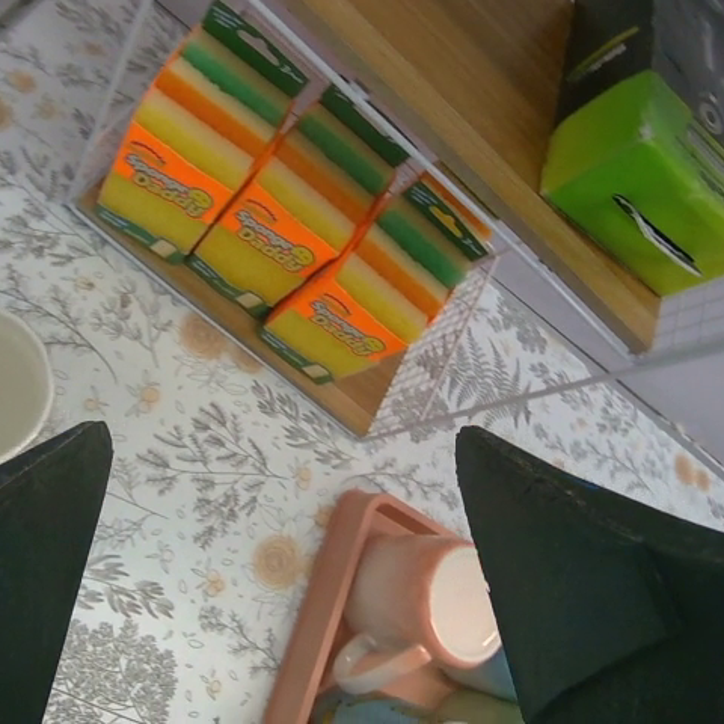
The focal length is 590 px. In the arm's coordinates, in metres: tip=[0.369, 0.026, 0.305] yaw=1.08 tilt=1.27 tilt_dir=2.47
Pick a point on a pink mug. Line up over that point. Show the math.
Pink mug: at (427, 605)
Spot straight below the gripper: (64, 520)
Error right in the picture ≈ 0.207 m
Error up in the picture ≈ -0.049 m
Picture right, in the arm's axes = (cos(yaw), sin(yaw)) = (cos(1.08), sin(1.08)) = (0.471, 0.882)
Picture up, in the arm's axes = (-sin(yaw), cos(yaw)) = (-0.882, 0.471)
Move = error right * picture right + error up * picture up = 0.207 * (0.471, 0.882) + (-0.049) * (-0.882, 0.471) = (0.141, 0.159) m
New position = tip + move = (0.369, 0.026) + (0.141, 0.159) = (0.510, 0.185) m
Length of the move = sqrt(0.141^2 + 0.159^2) = 0.213 m
Already lined up (within 0.02 m)? 0.213 >= 0.02, so no
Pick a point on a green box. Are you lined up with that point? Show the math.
Green box: at (653, 168)
Spot straight below the gripper: (64, 520)
Error right in the picture ≈ 0.168 m
Error up in the picture ≈ 0.134 m
Picture right, in the arm's axes = (cos(yaw), sin(yaw)) = (cos(1.08), sin(1.08)) = (0.471, 0.882)
Picture up, in the arm's axes = (-sin(yaw), cos(yaw)) = (-0.882, 0.471)
Move = error right * picture right + error up * picture up = 0.168 * (0.471, 0.882) + 0.134 * (-0.882, 0.471) = (-0.039, 0.211) m
New position = tip + move = (0.369, 0.026) + (-0.039, 0.211) = (0.330, 0.237) m
Length of the move = sqrt((-0.039)^2 + 0.211^2) = 0.215 m
Lined up (within 0.02 m)? 0.215 >= 0.02, so no
